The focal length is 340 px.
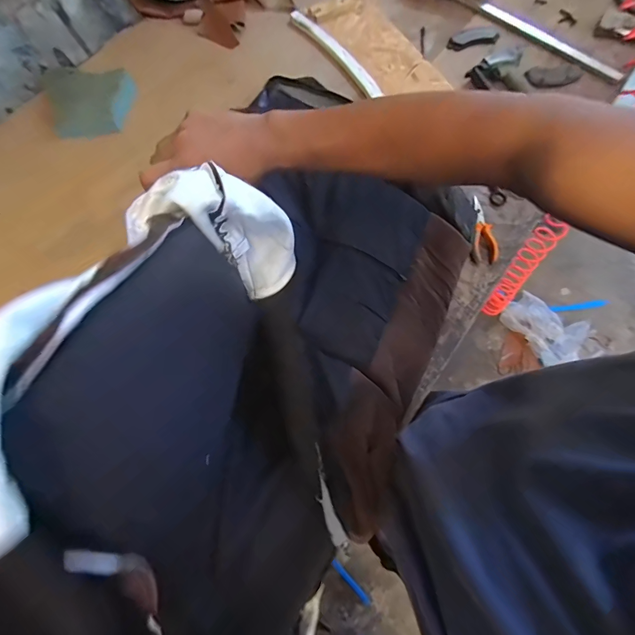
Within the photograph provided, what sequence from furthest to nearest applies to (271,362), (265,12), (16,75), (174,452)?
(265,12) → (16,75) → (271,362) → (174,452)

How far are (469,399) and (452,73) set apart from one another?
101.5 cm

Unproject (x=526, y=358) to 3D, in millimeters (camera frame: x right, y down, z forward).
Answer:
(930, 181, 1515)

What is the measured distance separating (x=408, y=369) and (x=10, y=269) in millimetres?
963

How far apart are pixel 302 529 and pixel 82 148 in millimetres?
1036

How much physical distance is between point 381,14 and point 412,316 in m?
0.95

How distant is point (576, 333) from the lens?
5.068ft

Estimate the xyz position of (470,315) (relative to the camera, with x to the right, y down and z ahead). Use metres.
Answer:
(0.315, -0.003, 0.701)

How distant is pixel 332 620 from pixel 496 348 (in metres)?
1.30

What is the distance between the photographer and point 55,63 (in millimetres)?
934

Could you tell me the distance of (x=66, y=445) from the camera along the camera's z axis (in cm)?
17.4

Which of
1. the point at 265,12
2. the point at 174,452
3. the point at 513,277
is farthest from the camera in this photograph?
the point at 513,277

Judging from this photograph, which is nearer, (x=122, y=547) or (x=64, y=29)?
(x=122, y=547)

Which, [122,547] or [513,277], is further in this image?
[513,277]

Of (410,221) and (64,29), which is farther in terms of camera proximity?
(64,29)

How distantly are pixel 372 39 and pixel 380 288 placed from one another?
811 mm

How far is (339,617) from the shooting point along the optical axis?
128.1 cm

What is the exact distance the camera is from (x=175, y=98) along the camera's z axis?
0.93 m

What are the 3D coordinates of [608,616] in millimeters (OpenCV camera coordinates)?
(126, 130, 148)

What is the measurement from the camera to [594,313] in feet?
5.00

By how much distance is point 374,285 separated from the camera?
63.1cm

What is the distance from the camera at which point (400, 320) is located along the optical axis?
622mm

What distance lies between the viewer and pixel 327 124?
330mm
